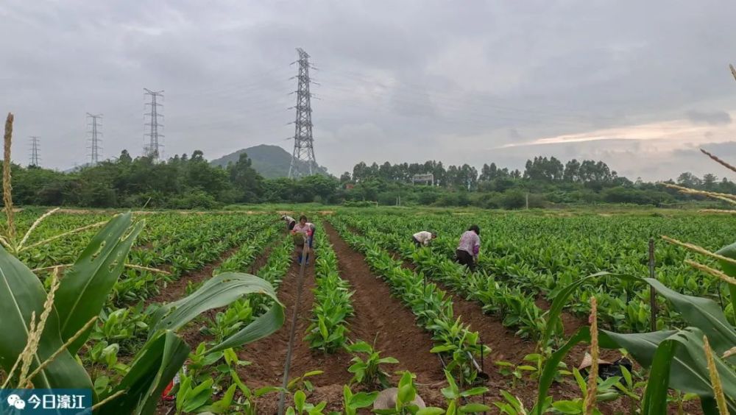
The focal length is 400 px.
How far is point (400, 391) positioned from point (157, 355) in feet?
3.98

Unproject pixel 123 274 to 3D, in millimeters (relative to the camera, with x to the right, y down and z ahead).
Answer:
(-3805, 1036, 6145)

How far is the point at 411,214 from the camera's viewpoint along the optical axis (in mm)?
37375

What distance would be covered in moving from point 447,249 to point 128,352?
9.14 m

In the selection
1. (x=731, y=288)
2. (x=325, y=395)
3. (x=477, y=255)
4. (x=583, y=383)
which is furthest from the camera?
(x=477, y=255)

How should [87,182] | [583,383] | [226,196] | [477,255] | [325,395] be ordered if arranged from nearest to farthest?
[583,383]
[325,395]
[477,255]
[87,182]
[226,196]

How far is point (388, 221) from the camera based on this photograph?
23812mm

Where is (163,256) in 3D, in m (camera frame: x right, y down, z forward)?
(-4.47, 1.07, 8.64)

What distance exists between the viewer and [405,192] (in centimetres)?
7106

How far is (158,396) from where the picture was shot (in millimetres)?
1108

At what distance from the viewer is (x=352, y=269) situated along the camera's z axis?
11.5m

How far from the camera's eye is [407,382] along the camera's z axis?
2.04 metres

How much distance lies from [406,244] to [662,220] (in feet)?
88.9

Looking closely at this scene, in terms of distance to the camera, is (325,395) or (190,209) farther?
(190,209)

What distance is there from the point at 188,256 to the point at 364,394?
9057 mm

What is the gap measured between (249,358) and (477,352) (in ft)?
8.00

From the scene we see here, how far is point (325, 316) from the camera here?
4.63 metres

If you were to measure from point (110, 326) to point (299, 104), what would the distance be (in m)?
68.5

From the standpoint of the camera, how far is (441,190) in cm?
7769

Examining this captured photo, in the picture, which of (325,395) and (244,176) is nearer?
(325,395)

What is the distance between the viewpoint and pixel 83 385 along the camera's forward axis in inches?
40.4

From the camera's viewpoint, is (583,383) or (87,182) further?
(87,182)

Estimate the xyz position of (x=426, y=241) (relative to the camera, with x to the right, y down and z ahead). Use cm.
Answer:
(175, 102, 1180)
